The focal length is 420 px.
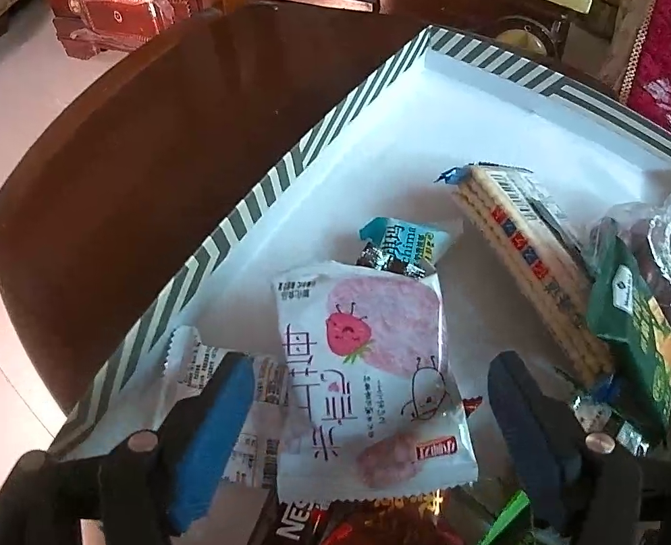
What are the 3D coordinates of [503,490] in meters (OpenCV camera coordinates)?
(0.063, 0.086, 0.135)

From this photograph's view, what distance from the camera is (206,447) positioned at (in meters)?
0.083

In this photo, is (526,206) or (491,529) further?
(526,206)

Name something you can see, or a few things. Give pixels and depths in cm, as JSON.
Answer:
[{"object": "cracker sleeve", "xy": [544, 269], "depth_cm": 14.8}, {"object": "dark wooden table", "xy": [140, 164], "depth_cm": 24.2}, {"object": "dark green packet", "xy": [639, 332], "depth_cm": 11.8}, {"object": "white strawberry packet", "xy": [369, 373], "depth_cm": 12.0}]

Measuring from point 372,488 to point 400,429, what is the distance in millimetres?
21

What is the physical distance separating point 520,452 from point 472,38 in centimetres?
24.8

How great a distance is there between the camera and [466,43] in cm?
23.4

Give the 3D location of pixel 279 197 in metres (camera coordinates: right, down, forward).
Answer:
(-0.027, -0.036, 0.195)

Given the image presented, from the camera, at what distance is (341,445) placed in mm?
118

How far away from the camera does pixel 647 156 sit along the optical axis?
0.206 m

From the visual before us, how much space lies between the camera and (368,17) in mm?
311

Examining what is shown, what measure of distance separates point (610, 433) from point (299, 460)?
4.59 inches

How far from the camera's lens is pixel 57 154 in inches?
9.94

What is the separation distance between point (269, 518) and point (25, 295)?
19.6 centimetres

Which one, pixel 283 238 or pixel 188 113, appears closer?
pixel 283 238

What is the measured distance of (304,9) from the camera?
32.6cm

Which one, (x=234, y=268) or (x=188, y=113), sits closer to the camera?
(x=234, y=268)

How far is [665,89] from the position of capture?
0.292 m
